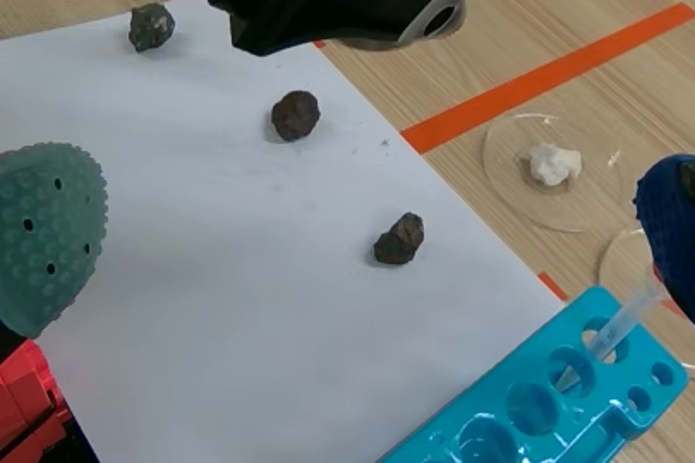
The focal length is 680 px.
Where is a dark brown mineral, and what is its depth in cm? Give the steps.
Location: (400, 242)
Opposite edges: (381, 262), (421, 222)
Size in pixels = √((421 − 381)² + (262 − 222)²) = 57 px
Physical size ≈ 2.8 cm
Distance = focal length × physical size / size in pixels = 680 × 2.8 / 57 = 33.4 cm
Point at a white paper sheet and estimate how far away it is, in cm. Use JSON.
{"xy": [241, 362], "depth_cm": 28.9}
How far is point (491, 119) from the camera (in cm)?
42.8
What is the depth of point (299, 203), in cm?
35.0
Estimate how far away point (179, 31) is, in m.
0.408
